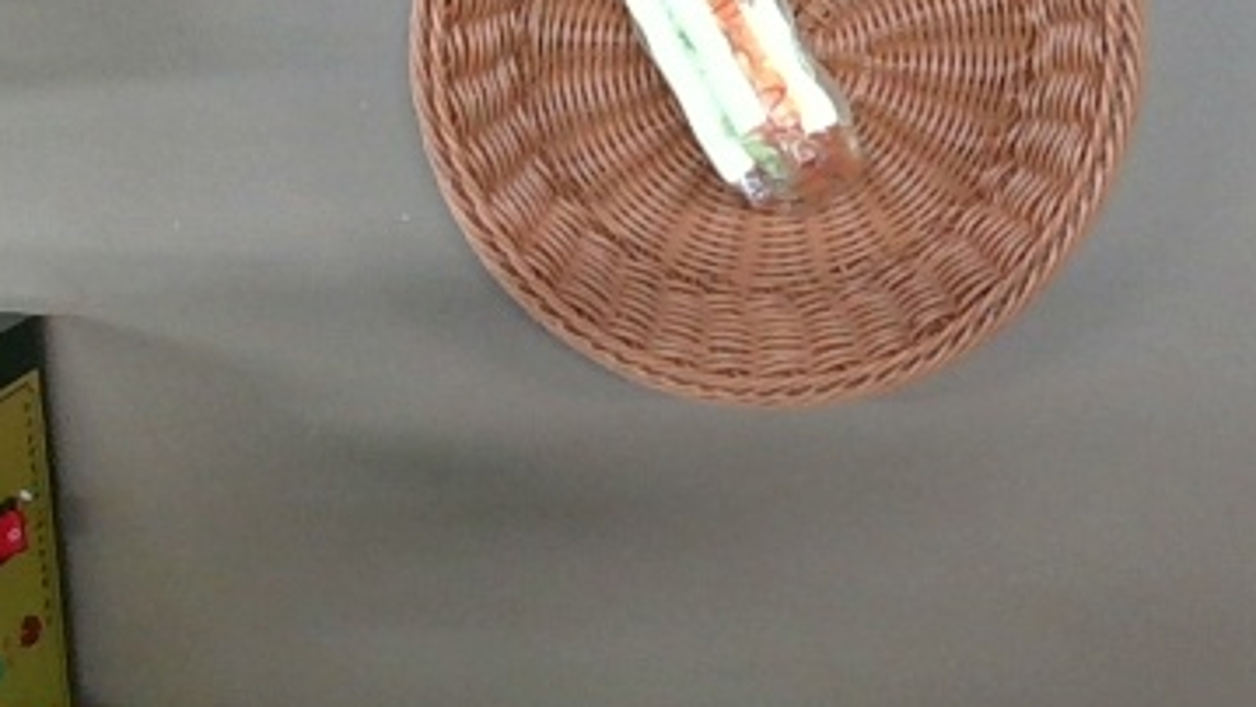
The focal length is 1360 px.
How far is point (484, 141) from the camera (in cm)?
57.1
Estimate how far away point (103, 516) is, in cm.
65.3
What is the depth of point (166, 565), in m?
0.660
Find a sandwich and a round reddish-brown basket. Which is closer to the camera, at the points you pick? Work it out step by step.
Sandwich: at (718, 33), depth ~ 49.9 cm
Round reddish-brown basket: at (960, 152), depth ~ 59.5 cm
Compare the depths: 49.9 < 59.5
Closer to the camera: sandwich
